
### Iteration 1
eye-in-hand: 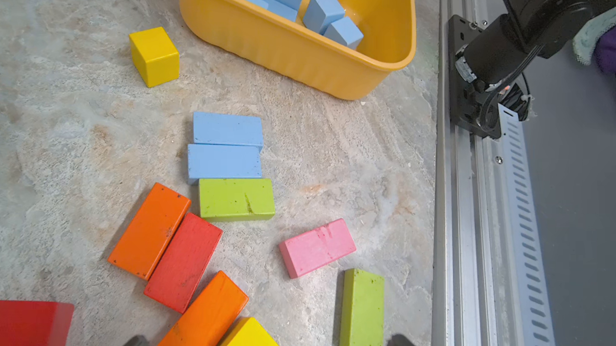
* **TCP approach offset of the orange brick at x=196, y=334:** 5.8 cm.

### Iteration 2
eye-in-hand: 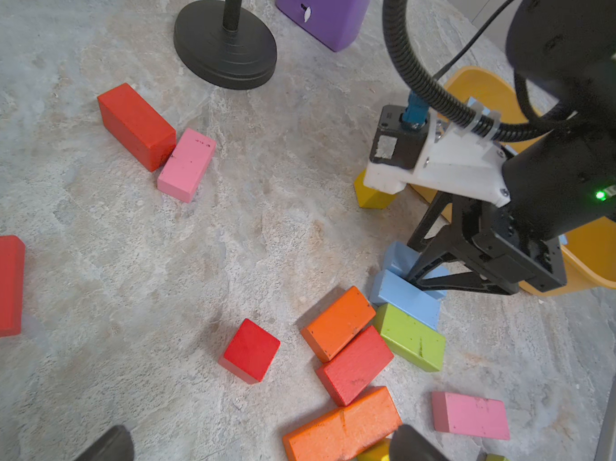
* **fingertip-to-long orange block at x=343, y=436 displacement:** Right by 5.4 cm, down by 10.3 cm, forward by 7.0 cm.
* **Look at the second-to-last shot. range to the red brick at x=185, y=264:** 19.2 cm.
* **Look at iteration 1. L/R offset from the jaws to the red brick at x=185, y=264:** Left by 5.8 cm.
